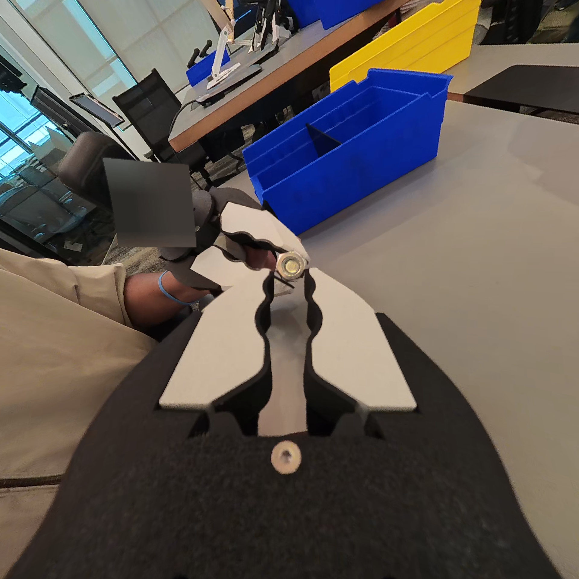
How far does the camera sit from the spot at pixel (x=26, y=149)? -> 341.7 cm.
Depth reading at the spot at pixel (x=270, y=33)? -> 91.0 cm.
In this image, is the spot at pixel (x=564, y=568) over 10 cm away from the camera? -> Yes.
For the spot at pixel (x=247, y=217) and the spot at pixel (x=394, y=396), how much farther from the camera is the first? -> 13.4 cm.
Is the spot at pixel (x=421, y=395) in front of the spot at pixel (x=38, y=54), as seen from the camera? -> Yes.
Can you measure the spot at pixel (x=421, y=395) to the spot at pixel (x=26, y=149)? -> 540.2 cm.
